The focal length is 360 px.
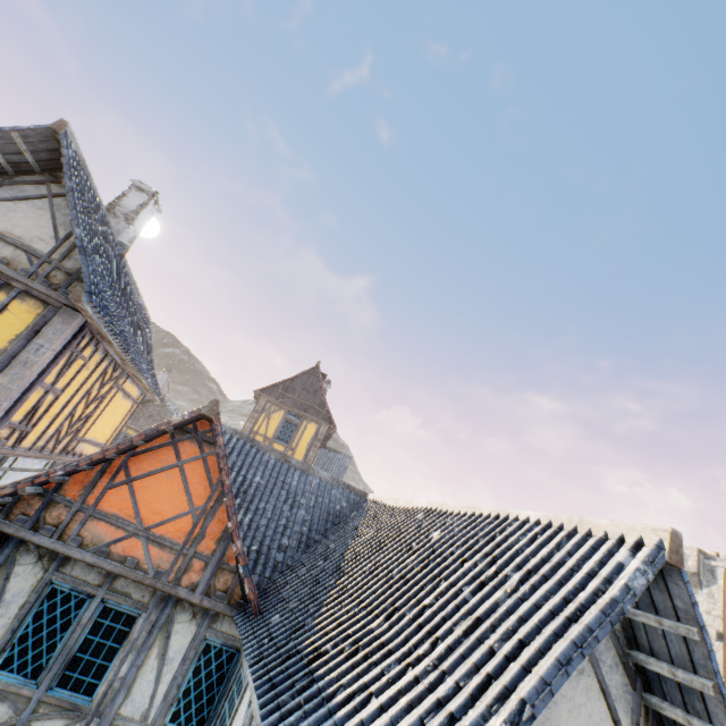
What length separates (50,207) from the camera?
7.78 m

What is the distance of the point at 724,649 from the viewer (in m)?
24.7

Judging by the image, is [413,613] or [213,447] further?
[213,447]

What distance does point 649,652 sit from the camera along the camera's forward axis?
12.2 feet

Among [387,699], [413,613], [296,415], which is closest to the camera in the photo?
[387,699]

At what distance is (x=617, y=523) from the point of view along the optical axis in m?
3.88

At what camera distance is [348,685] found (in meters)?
3.46

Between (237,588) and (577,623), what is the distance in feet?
18.4

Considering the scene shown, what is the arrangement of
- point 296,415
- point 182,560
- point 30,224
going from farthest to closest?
point 296,415, point 30,224, point 182,560

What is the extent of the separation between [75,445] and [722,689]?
45.0 ft

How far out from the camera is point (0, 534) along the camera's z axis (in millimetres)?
5949

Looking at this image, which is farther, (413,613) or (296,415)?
(296,415)

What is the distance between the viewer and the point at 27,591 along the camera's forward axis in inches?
231

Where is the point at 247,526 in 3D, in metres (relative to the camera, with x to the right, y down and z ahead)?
(-2.45, 3.49, 7.73)

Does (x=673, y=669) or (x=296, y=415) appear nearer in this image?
(x=673, y=669)

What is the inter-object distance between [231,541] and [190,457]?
1710mm

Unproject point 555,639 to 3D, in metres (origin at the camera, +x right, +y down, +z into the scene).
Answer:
(1.55, 2.23, 2.93)

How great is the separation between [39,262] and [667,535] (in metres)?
10.9

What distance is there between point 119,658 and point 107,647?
281mm

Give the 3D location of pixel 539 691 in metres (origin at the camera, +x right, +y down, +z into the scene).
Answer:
(1.25, 2.33, 2.58)

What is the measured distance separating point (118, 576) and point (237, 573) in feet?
6.63

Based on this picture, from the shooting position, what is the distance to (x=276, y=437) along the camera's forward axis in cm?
1950

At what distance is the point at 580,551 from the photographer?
12.7ft
